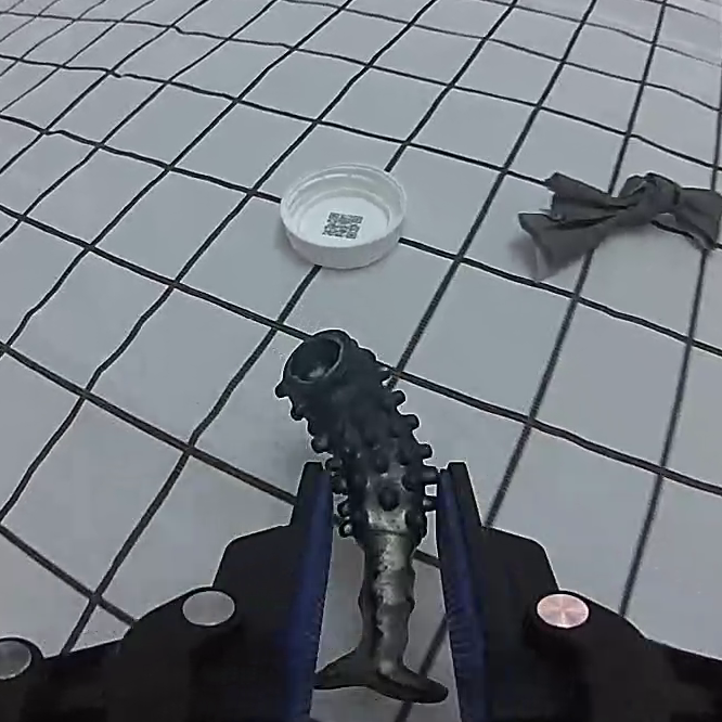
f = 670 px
Cutting the print down the middle and keeping only the left piece, would you still have most of the grey knotted cloth at <579, 219>? no
Where would the grey knotted cloth at <579, 219> land, bottom or top, once the image is given a quarter-turn clockwise? bottom
If a fog effect that thickens with distance were added to this image, which of the white lid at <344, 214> or the dark fish-shaped toy would stay more clearly visible? the dark fish-shaped toy
After applying np.flipud to the image, which would appear lower, the dark fish-shaped toy or the white lid? the white lid
